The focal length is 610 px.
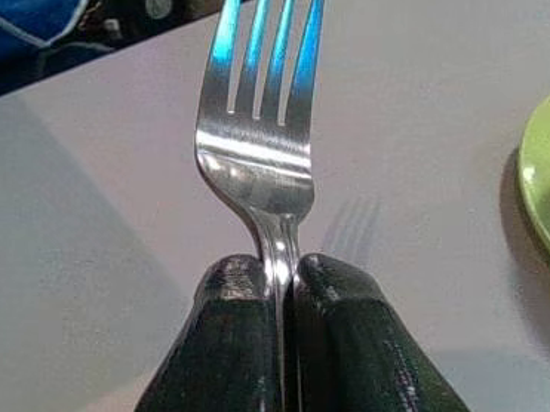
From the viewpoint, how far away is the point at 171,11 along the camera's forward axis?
3.030 ft

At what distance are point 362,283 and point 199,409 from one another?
30 mm

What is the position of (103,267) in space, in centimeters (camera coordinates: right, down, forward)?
(-8.6, 3.1, 29.2)

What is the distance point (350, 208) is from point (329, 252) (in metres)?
0.033

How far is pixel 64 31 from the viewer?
65.8 centimetres

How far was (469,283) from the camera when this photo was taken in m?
0.243

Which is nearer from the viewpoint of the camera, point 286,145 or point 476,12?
point 286,145

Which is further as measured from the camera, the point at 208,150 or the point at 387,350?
the point at 208,150

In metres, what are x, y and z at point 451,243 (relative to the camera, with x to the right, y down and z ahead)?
(0.075, 0.017, 0.264)

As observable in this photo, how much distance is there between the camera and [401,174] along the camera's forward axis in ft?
1.018

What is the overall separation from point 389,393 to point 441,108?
313 millimetres

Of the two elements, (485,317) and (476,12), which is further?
(476,12)

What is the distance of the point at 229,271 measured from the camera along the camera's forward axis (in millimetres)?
89

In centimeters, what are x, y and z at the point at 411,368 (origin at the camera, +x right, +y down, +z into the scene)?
(1.5, 1.8, 6.8)

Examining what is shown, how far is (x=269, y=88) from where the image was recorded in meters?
0.134

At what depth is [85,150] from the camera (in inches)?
15.61

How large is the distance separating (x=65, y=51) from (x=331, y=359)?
66.6cm

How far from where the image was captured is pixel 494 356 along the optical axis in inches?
8.42

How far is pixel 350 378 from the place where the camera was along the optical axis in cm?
6.6

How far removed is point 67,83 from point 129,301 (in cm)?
30.9

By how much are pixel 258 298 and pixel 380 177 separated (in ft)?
0.783

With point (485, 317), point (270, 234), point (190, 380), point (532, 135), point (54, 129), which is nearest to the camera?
point (190, 380)

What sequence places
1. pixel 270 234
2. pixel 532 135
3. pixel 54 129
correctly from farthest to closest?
pixel 54 129 > pixel 532 135 > pixel 270 234
